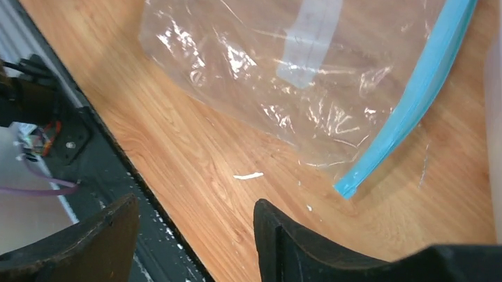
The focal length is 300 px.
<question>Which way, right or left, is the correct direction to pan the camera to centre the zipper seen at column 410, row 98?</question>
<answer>right</answer>
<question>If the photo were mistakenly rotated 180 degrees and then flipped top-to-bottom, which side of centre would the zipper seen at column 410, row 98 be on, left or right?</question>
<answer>left</answer>
